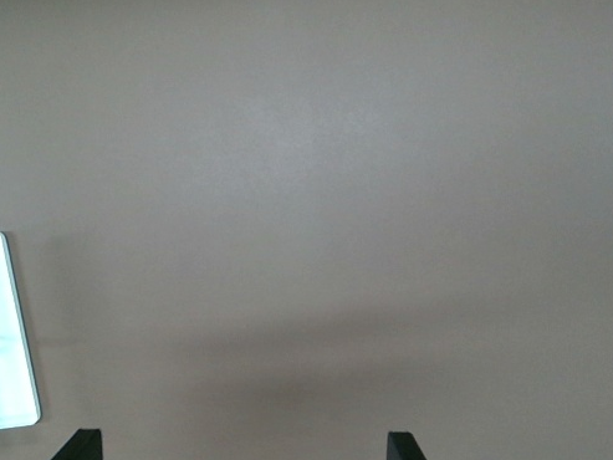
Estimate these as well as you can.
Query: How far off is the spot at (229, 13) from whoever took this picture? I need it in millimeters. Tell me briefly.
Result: 545 millimeters, roughly.
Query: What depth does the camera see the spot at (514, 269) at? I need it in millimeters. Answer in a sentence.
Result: The spot at (514, 269) sits about 555 millimeters away.
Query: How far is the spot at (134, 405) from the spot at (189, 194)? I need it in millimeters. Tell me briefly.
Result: Straight line: 264 millimeters.
